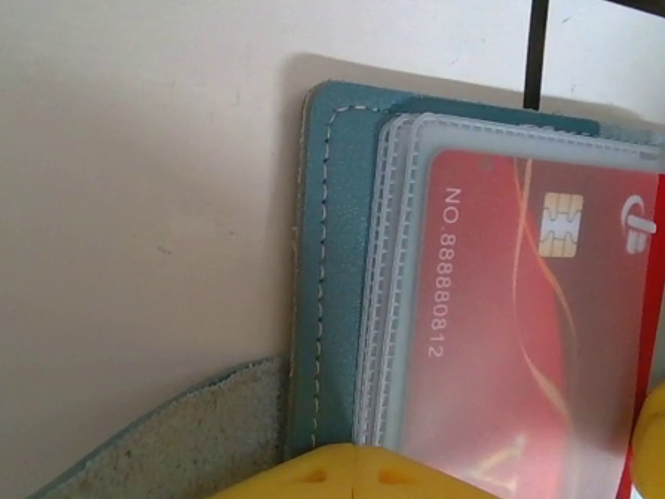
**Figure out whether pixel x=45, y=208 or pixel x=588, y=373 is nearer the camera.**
pixel x=45, y=208

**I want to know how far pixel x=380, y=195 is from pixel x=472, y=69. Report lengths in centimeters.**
3.1 centimeters

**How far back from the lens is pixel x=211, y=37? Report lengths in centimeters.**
8.1 centimeters

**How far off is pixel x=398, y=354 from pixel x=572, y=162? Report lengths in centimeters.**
4.3 centimeters

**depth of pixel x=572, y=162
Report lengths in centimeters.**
9.6 centimeters

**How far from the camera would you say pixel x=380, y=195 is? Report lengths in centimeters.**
8.6 centimeters

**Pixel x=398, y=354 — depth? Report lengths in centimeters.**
8.9 centimeters

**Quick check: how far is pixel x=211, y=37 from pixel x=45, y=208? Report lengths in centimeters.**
3.2 centimeters

